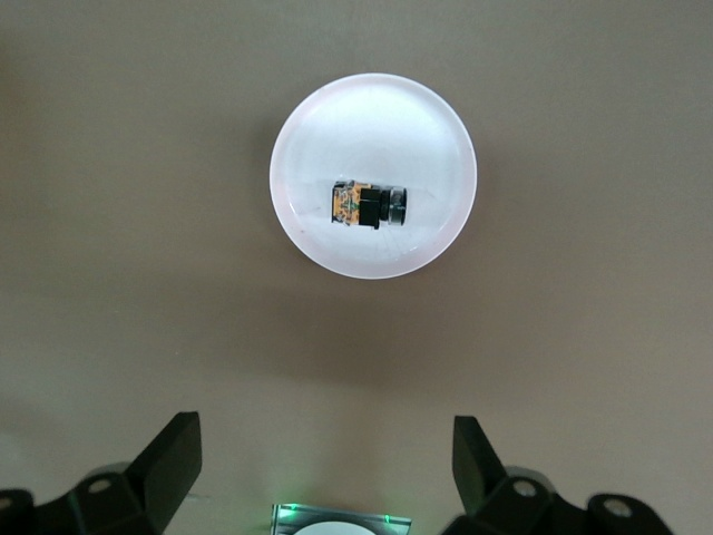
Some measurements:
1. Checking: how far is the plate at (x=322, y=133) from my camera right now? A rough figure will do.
about 0.38 metres
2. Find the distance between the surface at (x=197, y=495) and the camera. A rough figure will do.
about 0.59 metres
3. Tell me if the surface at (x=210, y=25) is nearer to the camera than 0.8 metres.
yes
